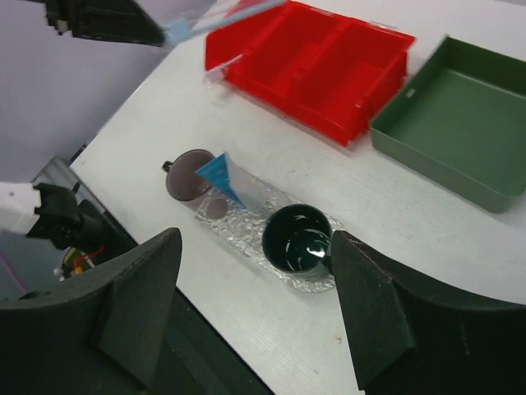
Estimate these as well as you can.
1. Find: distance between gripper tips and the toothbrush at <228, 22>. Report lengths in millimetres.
Approximately 295 millimeters.
